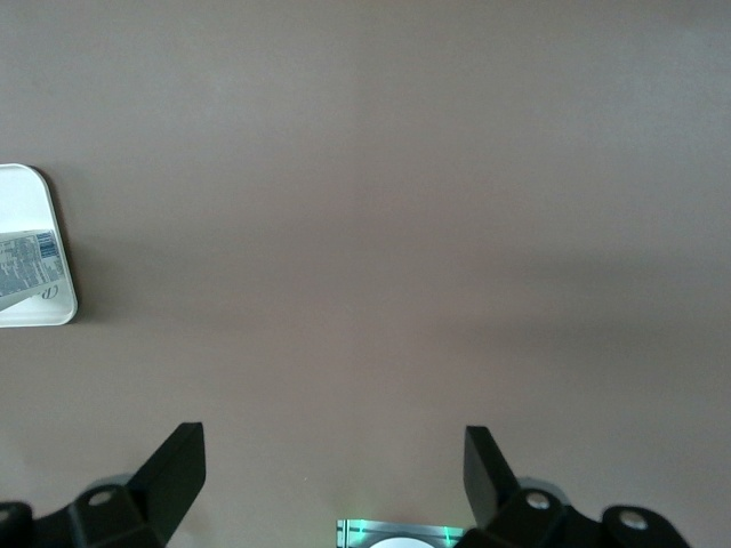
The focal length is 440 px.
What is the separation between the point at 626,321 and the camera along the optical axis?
565 millimetres

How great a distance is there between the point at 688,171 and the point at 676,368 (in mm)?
255

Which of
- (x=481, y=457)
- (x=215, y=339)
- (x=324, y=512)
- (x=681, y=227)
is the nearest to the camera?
(x=481, y=457)

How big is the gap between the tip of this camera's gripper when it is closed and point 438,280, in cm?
42.1

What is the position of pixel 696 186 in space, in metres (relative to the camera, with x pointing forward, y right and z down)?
(0.515, 0.386, -0.105)

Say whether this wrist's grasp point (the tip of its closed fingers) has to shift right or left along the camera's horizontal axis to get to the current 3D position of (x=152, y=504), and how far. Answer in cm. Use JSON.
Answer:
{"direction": "left", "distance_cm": 4.6}

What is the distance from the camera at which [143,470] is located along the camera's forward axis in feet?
0.39

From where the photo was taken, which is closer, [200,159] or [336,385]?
[200,159]

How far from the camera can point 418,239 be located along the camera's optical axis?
556 mm

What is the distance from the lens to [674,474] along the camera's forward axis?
0.62m

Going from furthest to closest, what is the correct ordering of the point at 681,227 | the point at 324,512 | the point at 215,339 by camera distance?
the point at 324,512 → the point at 215,339 → the point at 681,227

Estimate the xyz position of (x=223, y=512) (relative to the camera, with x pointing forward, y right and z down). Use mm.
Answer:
(699, -231, 377)

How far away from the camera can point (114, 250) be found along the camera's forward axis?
0.59 m

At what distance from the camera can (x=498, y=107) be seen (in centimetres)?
50.8

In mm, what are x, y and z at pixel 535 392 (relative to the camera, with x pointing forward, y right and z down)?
(602, 228, 159)

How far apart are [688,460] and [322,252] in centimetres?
58.4

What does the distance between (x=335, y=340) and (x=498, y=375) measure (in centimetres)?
22.7

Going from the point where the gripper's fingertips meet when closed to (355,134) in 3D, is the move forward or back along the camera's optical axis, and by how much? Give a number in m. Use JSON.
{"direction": "forward", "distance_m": 0.364}

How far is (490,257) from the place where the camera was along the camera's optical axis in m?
0.56

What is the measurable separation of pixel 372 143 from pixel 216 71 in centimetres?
20.3

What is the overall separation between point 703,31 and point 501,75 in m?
0.21

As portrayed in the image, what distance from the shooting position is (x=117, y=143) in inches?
21.74

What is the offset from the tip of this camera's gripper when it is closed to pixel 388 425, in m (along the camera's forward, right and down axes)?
(0.470, 0.040, 0.155)

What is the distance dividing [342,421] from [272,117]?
423mm

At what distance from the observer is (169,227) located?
57.7 centimetres

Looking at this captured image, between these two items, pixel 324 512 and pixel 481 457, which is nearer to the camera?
pixel 481 457

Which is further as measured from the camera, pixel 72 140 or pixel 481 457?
pixel 72 140
